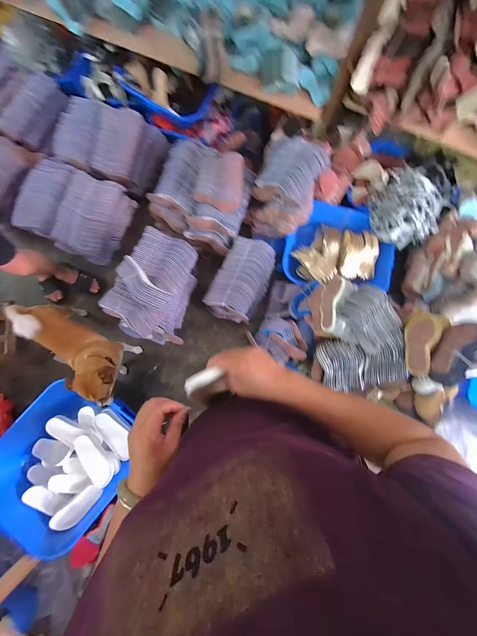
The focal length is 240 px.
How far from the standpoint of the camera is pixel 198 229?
1.182m

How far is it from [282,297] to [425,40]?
1.281 meters

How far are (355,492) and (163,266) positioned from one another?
3.192 ft

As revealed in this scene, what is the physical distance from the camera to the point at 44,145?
1.502 meters

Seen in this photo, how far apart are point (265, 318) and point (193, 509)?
1137 millimetres

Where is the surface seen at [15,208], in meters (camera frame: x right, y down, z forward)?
(-1.139, -0.563, 1.202)

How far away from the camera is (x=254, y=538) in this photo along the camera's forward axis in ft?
0.562

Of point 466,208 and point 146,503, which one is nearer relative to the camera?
point 146,503

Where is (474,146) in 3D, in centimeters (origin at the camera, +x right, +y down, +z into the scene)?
(122.6, -89.3, 122.4)

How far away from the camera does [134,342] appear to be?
1.529 metres

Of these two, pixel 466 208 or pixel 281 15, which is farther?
pixel 466 208

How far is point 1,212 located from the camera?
1.175m

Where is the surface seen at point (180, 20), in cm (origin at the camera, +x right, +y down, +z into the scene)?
(-27.3, -139.2, 110.0)

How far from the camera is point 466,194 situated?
1417 millimetres

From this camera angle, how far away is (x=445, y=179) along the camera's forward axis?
1353 mm

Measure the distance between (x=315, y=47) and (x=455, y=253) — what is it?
1.164 m

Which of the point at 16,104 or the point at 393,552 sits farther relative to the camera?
the point at 16,104

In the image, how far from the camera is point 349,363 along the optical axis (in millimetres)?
1112

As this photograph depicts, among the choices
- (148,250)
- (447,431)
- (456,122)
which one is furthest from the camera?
(447,431)

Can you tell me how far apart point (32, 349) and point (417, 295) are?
2.214m

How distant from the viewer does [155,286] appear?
96.1 centimetres

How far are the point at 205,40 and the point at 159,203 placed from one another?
72.1 centimetres

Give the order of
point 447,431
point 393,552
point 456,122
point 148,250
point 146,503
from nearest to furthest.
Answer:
point 393,552 → point 146,503 → point 148,250 → point 456,122 → point 447,431
